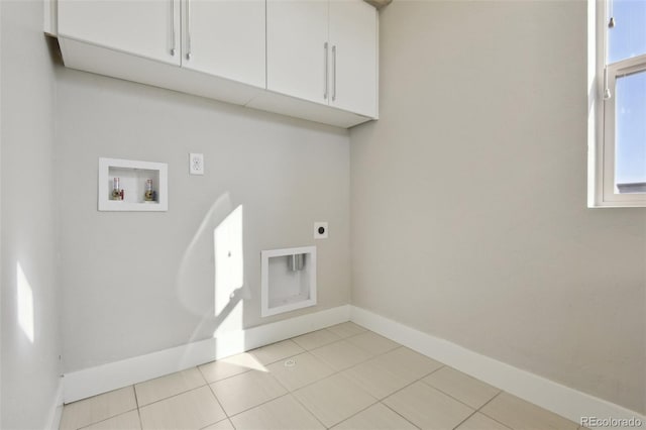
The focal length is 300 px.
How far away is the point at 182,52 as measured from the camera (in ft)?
4.87

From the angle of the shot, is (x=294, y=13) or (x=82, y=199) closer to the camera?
(x=82, y=199)

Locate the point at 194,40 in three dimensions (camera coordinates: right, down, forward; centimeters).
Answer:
(-65, -87, 151)

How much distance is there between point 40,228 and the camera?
117cm

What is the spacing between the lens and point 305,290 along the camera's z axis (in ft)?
7.92

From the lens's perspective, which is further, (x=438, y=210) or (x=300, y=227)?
(x=300, y=227)

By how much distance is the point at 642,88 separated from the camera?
128 centimetres

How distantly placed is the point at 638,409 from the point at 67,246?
263cm

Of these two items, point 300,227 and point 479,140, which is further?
point 300,227

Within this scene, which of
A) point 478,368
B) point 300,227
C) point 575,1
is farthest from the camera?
point 300,227

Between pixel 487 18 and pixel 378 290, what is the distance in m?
1.87

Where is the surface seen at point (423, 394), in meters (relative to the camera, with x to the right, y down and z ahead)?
(0.53, 0.94, 1.58)

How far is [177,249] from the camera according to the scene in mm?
1773

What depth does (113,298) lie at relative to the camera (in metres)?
1.60

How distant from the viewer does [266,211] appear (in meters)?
2.14

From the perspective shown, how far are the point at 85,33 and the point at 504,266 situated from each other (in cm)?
227

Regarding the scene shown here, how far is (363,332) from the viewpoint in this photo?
235 centimetres

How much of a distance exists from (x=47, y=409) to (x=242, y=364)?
905mm

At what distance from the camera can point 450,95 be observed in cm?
184

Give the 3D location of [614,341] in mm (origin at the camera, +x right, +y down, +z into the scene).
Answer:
(1234, 537, 1273)

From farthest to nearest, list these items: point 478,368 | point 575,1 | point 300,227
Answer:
point 300,227
point 478,368
point 575,1

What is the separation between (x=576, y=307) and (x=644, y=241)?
1.25ft

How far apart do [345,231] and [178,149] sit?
1421 mm
